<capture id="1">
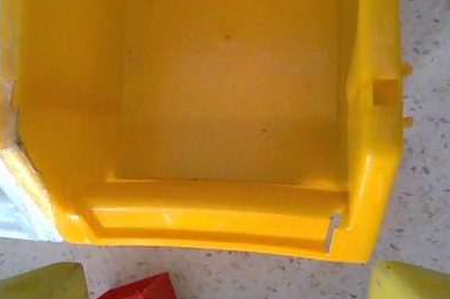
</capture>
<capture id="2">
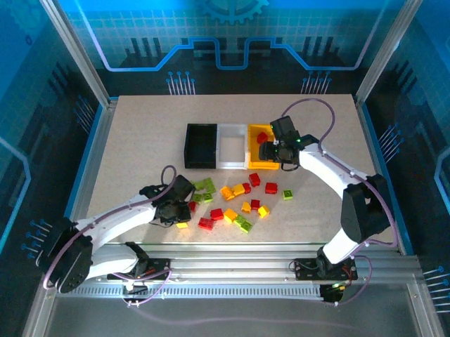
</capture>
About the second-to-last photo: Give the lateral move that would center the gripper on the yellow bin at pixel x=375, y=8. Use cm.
right 4.0 centimetres
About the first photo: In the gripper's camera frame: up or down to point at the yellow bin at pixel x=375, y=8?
up
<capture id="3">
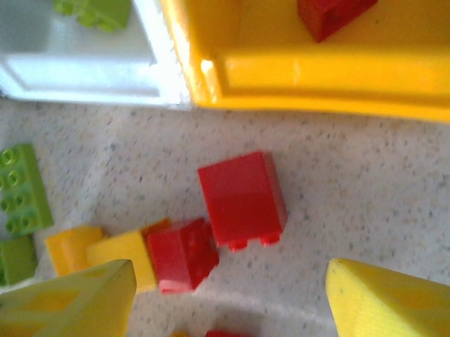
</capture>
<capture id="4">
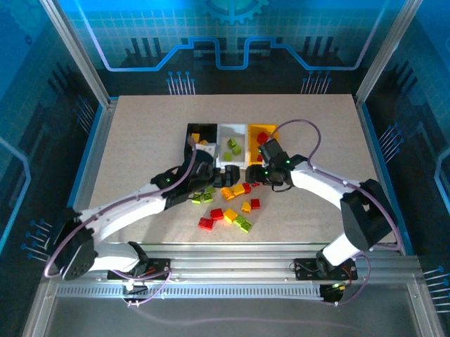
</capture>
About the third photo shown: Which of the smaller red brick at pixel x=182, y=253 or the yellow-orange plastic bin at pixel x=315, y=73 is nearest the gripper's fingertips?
the smaller red brick
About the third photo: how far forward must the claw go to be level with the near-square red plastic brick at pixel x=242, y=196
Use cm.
around 3.8 centimetres
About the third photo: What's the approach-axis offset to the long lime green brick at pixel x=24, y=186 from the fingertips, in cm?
around 10.1 centimetres
